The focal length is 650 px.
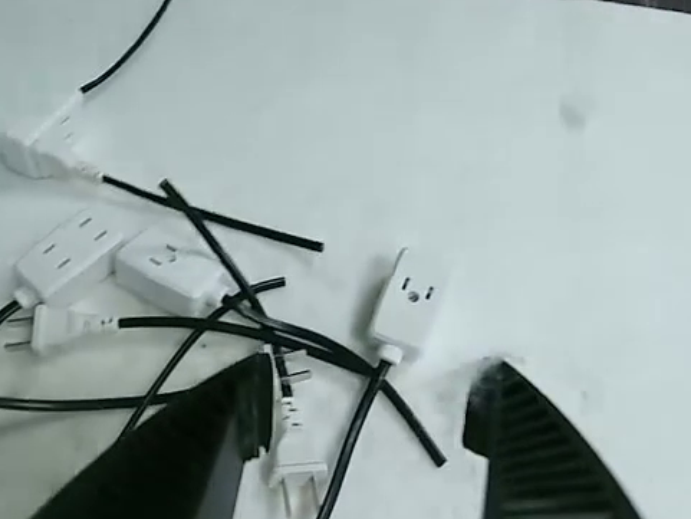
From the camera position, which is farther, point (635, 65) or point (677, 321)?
point (635, 65)

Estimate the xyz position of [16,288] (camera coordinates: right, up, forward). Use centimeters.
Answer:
(-16.3, -1.4, 31.5)

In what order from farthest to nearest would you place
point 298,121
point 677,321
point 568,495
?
point 298,121, point 677,321, point 568,495

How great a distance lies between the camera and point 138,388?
29.1 cm

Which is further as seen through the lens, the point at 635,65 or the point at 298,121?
the point at 635,65

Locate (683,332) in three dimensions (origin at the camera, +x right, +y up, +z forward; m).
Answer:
(0.165, -0.036, 0.325)

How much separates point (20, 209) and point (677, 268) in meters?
0.35

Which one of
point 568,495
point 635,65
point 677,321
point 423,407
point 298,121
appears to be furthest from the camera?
point 635,65

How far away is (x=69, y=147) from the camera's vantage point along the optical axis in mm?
344

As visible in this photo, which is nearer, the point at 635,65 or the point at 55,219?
the point at 55,219

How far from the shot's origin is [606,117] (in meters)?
0.40

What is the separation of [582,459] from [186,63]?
367 mm

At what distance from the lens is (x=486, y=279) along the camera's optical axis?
33.5 centimetres

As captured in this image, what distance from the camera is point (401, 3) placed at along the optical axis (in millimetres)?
447

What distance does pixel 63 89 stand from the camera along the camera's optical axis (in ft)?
1.16

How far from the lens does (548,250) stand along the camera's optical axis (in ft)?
1.14

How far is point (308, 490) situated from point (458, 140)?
0.22 meters

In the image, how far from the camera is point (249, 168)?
36.3 centimetres

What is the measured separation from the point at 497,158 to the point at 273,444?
207 mm

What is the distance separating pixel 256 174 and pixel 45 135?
0.11m

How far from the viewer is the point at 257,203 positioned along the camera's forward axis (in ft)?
1.15

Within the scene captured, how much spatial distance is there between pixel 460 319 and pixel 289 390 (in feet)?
0.30

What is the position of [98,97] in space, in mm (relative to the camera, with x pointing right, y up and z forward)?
(-148, 97, 386)
